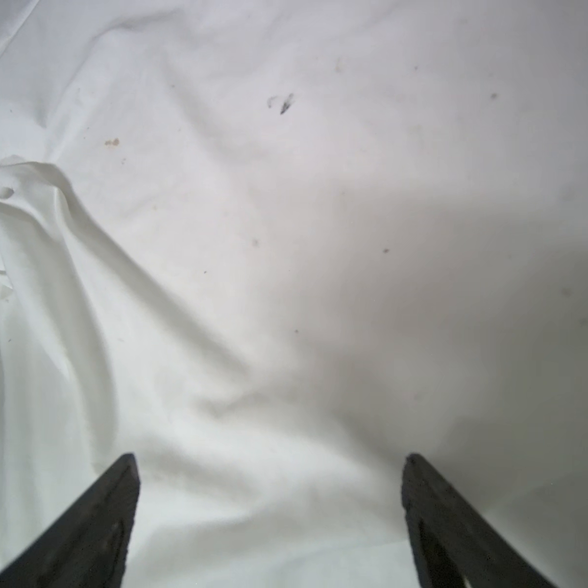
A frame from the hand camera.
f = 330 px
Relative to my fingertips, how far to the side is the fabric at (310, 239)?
Right: 2.0 centimeters.

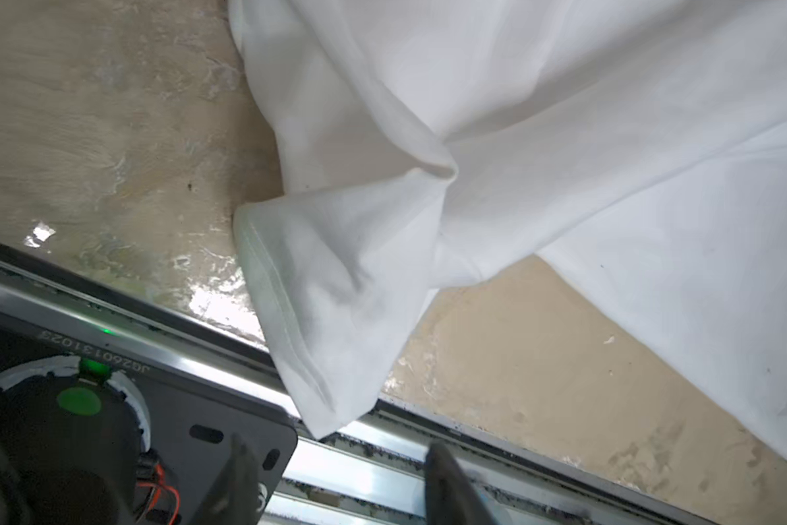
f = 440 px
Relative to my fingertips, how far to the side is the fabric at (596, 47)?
Right: 14.2 centimeters.

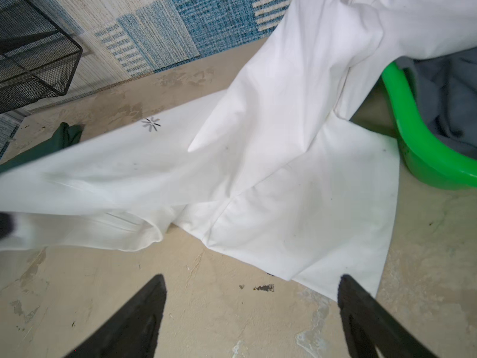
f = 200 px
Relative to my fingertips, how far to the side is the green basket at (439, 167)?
Right: 13.7 centimeters.

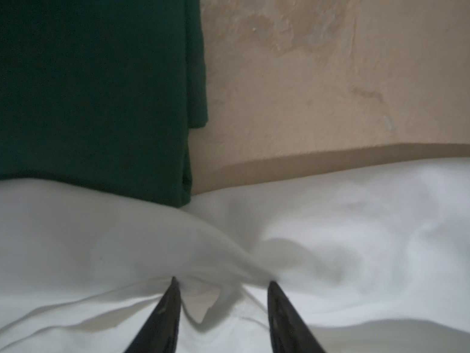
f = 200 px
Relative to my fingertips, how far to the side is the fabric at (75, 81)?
Left: 6.0 centimeters.

